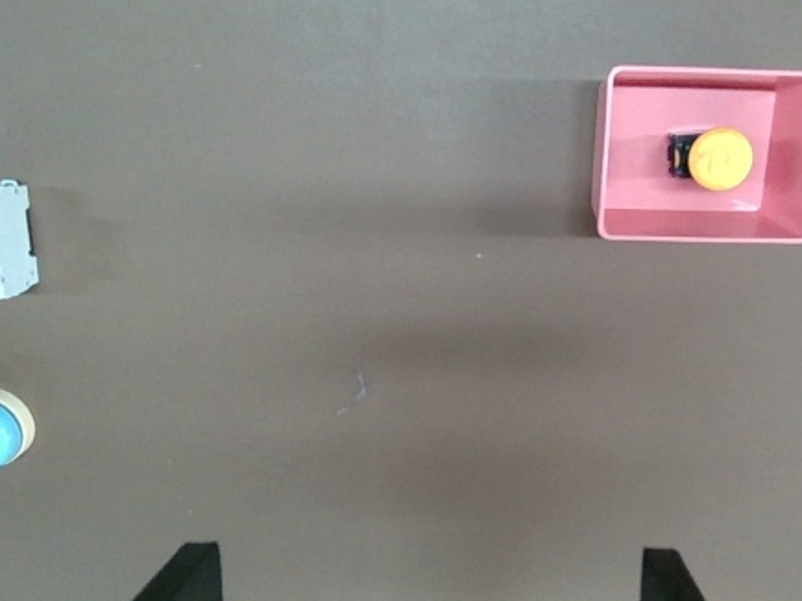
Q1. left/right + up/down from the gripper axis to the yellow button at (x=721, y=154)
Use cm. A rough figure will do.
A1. 16 centimeters to the right / 12 centimeters up

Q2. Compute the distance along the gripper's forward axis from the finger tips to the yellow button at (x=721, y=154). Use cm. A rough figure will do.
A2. around 30 centimeters

